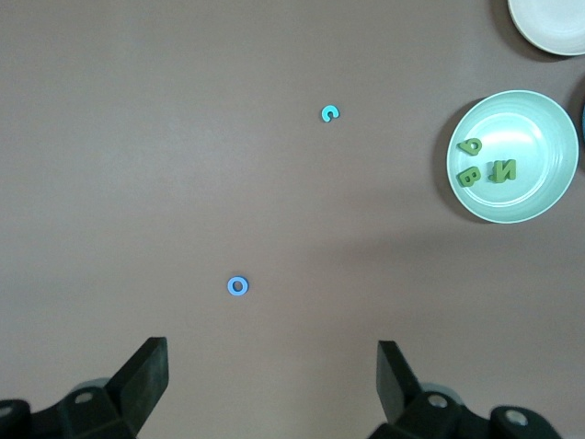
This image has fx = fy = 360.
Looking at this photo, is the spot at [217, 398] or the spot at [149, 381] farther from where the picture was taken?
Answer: The spot at [217, 398].
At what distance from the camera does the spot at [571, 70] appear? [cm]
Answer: 53.9 cm.
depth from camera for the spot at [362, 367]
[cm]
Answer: 61.0 cm.
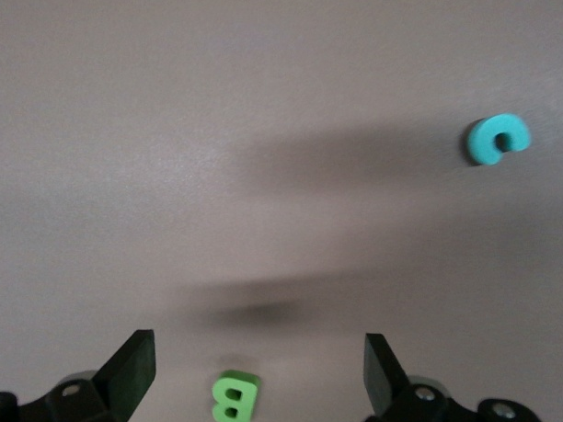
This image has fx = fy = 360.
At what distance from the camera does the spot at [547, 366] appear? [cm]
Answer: 19.9 cm.
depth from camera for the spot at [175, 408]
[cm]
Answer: 21.8 cm.
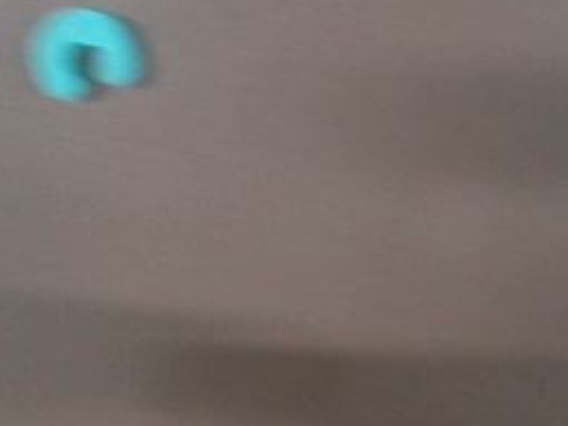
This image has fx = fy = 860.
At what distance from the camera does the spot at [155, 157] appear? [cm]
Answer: 23.1 cm.
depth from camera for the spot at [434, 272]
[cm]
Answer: 23.2 cm.
